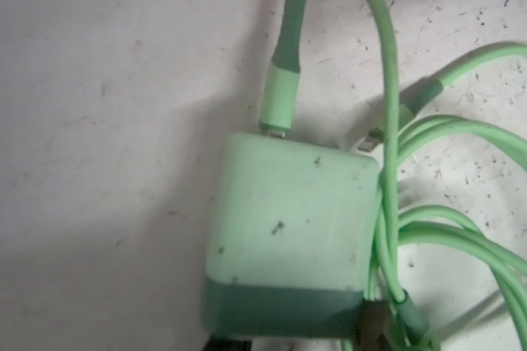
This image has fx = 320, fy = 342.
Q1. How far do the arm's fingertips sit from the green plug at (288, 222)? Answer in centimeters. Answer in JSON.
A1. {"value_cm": 3.7}

